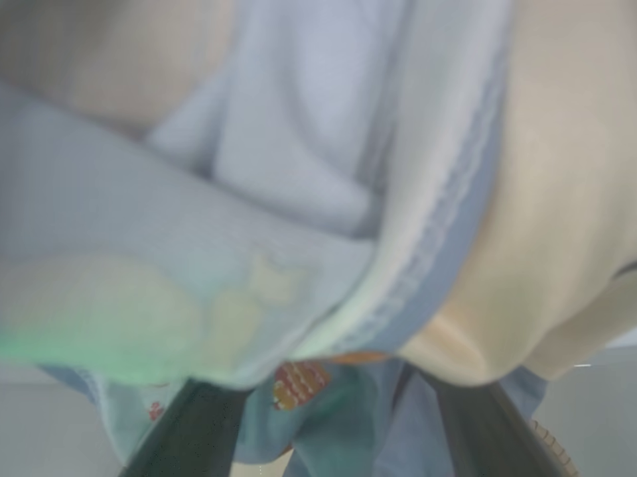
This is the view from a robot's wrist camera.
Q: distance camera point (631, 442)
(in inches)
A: 12.5 in
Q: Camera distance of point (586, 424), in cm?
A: 32.4 cm
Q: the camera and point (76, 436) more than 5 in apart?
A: yes
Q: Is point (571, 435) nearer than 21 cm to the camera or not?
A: no
